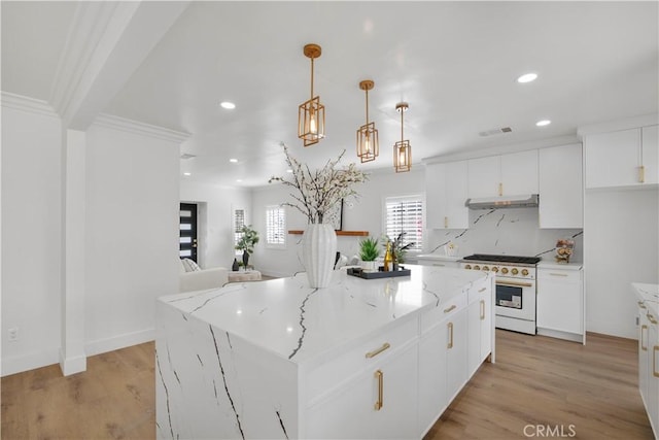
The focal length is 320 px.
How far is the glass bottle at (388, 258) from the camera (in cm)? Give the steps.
Edges: (387, 241), (387, 271)
Physical span ≈ 24.9 cm
Span in pixels = 271 − 241 = 30 px
Distance = focal length × physical span ÷ span in pixels = 320 × 24.9 ÷ 30 = 265.6 cm
